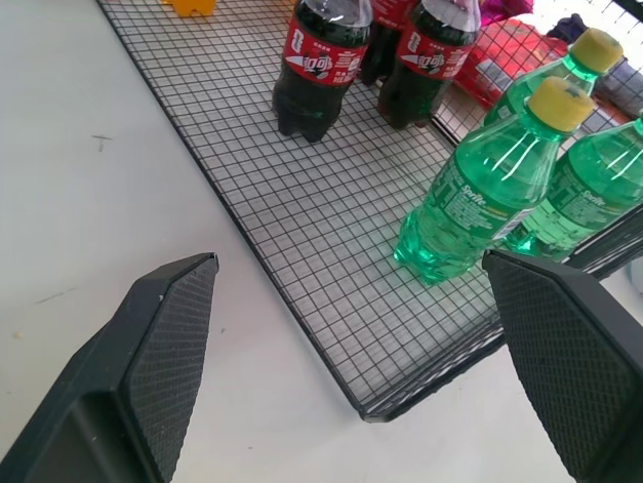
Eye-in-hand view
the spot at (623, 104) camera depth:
528 millimetres.
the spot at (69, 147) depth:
287 millimetres.
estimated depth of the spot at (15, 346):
208 millimetres.
